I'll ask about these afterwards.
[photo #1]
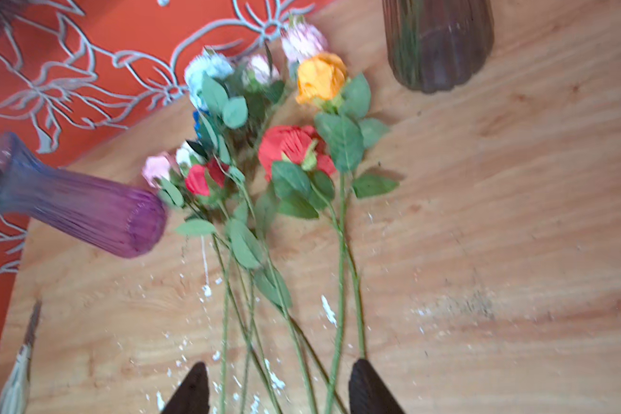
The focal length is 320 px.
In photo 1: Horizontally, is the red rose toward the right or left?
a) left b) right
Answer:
a) left
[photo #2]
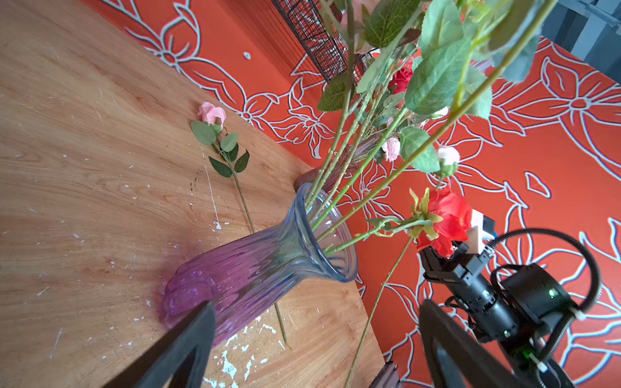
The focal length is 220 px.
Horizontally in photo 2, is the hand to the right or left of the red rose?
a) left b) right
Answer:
a) left
